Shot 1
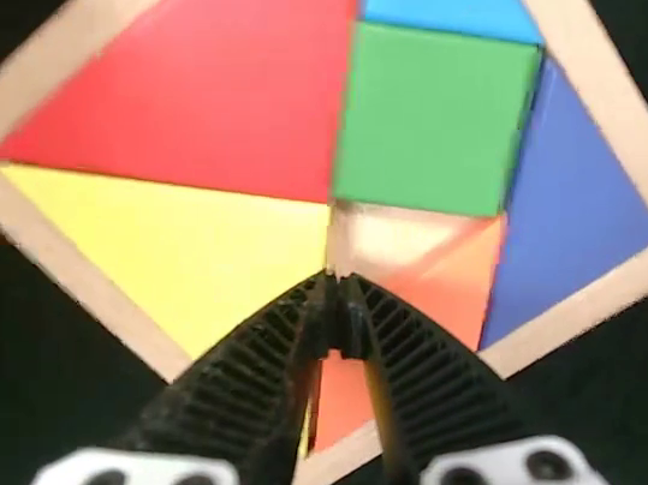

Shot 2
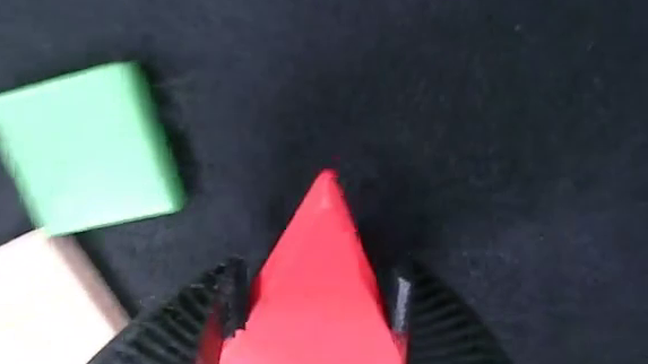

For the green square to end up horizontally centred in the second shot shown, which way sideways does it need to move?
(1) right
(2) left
1
